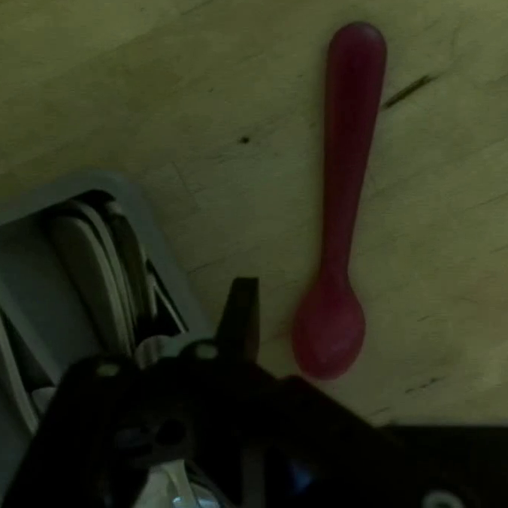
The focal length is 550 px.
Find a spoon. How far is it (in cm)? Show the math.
Position in the image: (346, 170)
Endpoints: (324, 380), (356, 22)
Span in pixels = sqrt((356 - 324)**2 + (380 - 22)**2) = 359 px
Physical span ~ 15.7 cm
Distance from the camera = focal length * physical span / span in pixels = 550 * 15.7 / 359 = 24.1 cm
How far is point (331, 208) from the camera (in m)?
0.229
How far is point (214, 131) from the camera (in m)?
0.218
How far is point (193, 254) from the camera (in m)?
0.237
